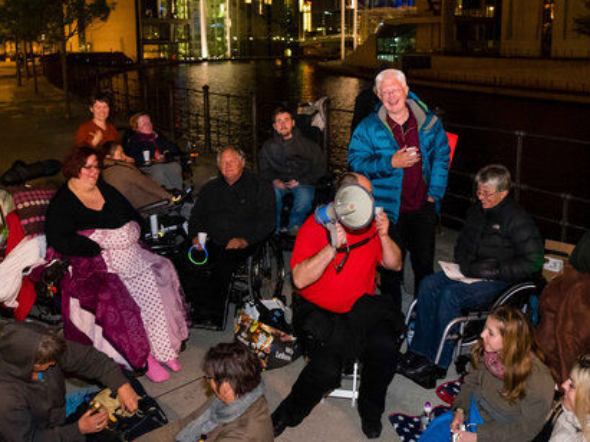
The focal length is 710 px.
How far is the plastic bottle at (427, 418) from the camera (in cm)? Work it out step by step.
Endpoints: (428, 401), (421, 431)
Actual size ≈ 19.6 cm
Size in the image = sqrt((428 - 421)^2 + (431 - 401)^2) = 31 px
Distance = focal length * actual size / size in the image = 710 * 19.6 / 31 = 448.9 cm
